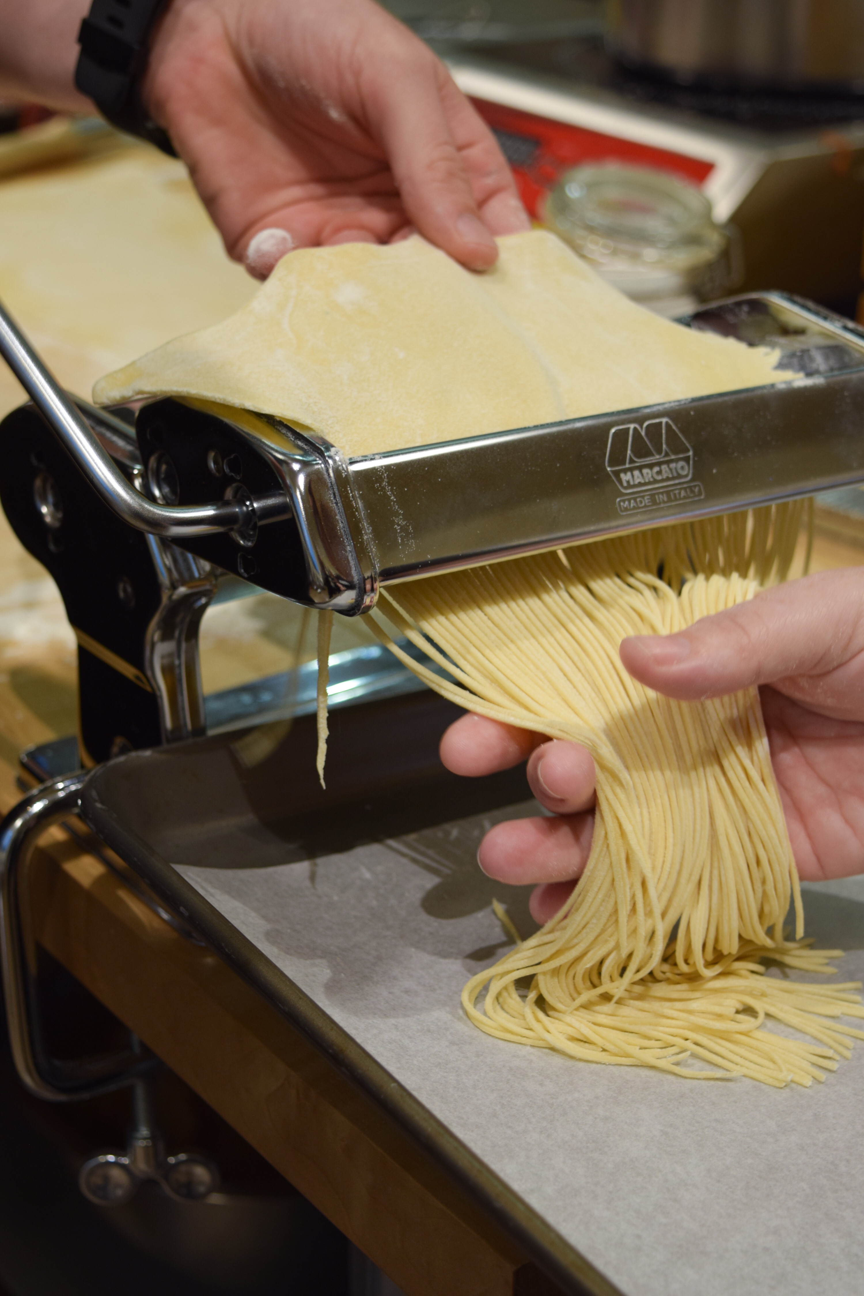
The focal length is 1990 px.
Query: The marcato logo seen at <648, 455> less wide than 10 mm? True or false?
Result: False
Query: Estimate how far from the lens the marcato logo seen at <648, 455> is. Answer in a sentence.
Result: The distance from the camera to the marcato logo seen at <648, 455> is 488 mm.
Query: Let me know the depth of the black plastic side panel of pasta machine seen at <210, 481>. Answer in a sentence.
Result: The photo places the black plastic side panel of pasta machine seen at <210, 481> at a depth of 469 mm.
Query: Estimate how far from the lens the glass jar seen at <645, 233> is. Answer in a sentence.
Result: The depth of the glass jar seen at <645, 233> is 863 mm.
